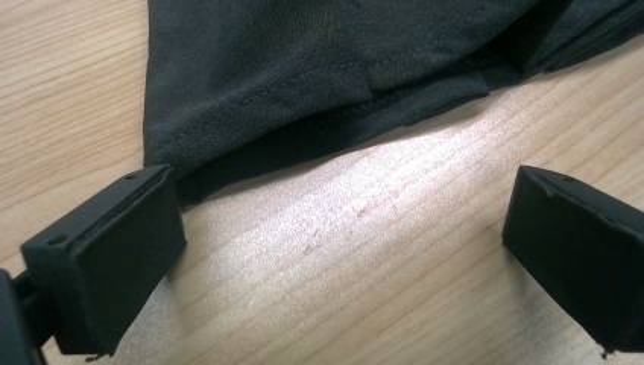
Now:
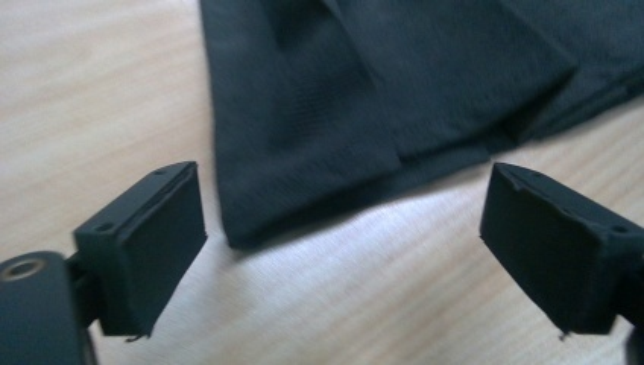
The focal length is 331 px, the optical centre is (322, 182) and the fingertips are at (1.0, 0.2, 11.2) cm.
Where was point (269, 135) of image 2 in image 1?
[210, 69]
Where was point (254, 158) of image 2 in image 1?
[188, 95]
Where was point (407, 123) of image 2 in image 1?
[384, 50]
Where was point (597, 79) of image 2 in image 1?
out of view
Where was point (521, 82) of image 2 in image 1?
out of view
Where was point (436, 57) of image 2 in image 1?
out of view
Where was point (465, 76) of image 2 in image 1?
out of view
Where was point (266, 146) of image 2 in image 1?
[205, 82]
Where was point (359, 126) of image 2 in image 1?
[318, 50]
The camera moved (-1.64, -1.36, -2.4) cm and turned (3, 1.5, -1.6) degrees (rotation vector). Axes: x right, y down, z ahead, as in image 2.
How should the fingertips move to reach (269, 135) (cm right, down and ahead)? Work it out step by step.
Match in image 1: (210, 69)
Lens distortion: small
Corrected for the turn = (210, 69) rotated by (-3, -1.5, 1.6) degrees = (205, 84)
Disparity in x = 205 - 269 = -64 px
Pixels from centre = 205 - 322 = -117 px
Depth = (focal length * move right - pixels from centre * move ahead) / disparity = (331 * (-1.64) - (-117) * (-2.4)) / (-64) = (-542.84 - 280.8) / (-64) = -823.64 / (-64) = 12.9 cm
Right of the camera = (x - centre x) * depth / focal length = (269 - 322) * 12.9 / 331 = -2.1 cm
Down from the camera = (y - centre y) * depth / focal length = (135 - 182) * 12.9 / 331 = -1.8 cm
From the fingertips = (right, down, depth) - fingertips = (-2.1, -1.8, 12.9) - (1.0, 0.2, 11.2) = (-3.1, -2.0, 1.7) cm
Would the fingertips close on that exact spot? no
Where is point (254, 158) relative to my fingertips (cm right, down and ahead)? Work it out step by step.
Match in image 1: (188, 95)
Lens distortion: small
Corrected for the turn = (188, 95) rotated by (-3, -1.5, 1.6) degrees = (182, 109)
Disparity in x = 182 - 254 = -72 px
Pixels from centre = 182 - 322 = -140 px
Depth = (focal length * move right - pixels from centre * move ahead) / disparity = (331 * (-1.64) - (-140) * (-2.4)) / (-72) = (-542.84 - 336) / (-72) = -878.84 / (-72) = 12.2 cm
Right of the camera = (x - centre x) * depth / focal length = (254 - 322) * 12.2 / 331 = -2.5 cm
Down from the camera = (y - centre y) * depth / focal length = (158 - 182) * 12.2 / 331 = -0.9 cm
From the fingertips = (right, down, depth) - fingertips = (-2.5, -0.9, 12.2) - (1.0, 0.2, 11.2) = (-3.5, -1.1, 1.0) cm
Would the fingertips close on that exact spot? maybe
